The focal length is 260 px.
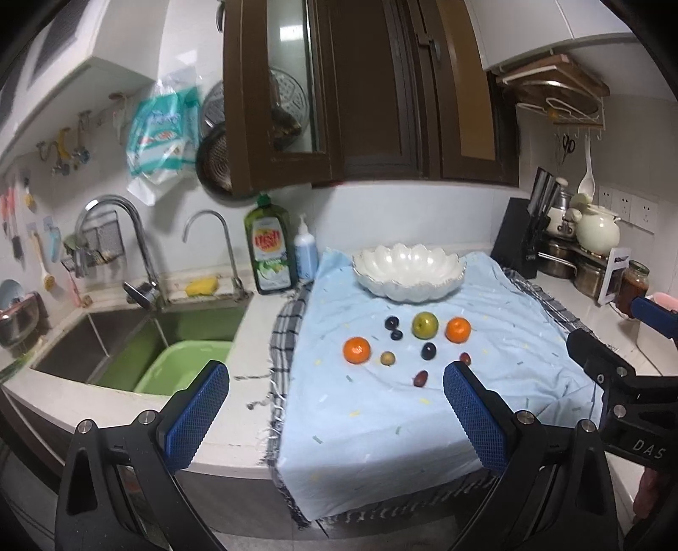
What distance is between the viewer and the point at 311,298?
605 mm

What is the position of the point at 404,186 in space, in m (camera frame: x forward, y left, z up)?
(0.683, -0.193, 0.287)

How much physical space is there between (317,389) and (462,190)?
70.0 cm

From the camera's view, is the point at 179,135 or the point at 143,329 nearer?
the point at 179,135

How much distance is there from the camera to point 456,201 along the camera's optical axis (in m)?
0.709

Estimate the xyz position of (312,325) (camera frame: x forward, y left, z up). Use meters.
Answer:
(0.504, 0.047, -0.074)

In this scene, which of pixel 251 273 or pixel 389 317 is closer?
pixel 389 317

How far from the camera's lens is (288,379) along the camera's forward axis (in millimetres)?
376

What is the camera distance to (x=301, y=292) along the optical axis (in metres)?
0.626

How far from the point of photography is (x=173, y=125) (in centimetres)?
49.8

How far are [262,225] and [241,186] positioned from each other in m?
0.160

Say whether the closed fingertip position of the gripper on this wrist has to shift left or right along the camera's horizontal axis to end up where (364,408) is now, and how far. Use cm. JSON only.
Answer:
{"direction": "right", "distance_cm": 3.8}

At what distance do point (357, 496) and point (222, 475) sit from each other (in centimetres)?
17.9

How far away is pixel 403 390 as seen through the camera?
0.334m

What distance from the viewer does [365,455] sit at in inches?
9.94

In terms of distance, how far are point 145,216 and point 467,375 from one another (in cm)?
88.6

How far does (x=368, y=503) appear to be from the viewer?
28.6 centimetres

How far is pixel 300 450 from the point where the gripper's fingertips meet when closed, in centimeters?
20.8

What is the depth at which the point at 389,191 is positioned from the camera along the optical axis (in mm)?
686

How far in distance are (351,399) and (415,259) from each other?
0.493m

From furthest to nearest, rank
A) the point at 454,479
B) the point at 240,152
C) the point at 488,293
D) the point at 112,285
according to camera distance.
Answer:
the point at 112,285
the point at 488,293
the point at 240,152
the point at 454,479

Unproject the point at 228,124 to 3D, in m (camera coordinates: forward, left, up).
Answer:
(0.383, 0.200, 0.303)

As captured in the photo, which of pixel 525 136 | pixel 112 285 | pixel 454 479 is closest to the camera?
pixel 454 479

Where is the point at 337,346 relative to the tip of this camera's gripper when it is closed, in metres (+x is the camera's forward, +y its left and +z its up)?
(0.312, -0.003, -0.065)

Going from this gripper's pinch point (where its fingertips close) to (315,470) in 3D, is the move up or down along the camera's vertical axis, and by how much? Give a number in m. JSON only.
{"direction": "down", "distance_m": 0.174}

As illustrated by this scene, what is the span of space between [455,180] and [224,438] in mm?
900

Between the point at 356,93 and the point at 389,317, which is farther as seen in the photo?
the point at 356,93
